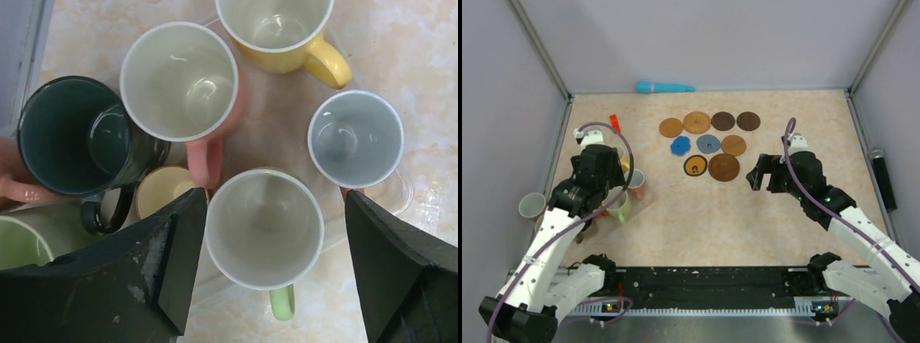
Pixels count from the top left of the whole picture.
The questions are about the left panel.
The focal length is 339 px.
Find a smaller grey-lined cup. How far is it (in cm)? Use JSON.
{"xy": [355, 139], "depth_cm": 31.9}
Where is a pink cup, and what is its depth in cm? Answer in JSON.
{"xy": [179, 81], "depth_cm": 30.6}
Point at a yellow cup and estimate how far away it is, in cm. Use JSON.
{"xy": [273, 8], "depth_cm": 32.3}
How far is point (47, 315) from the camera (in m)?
0.051
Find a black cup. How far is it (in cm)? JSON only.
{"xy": [77, 135], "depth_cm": 30.9}
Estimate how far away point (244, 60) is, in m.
0.330
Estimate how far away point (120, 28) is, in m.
0.336
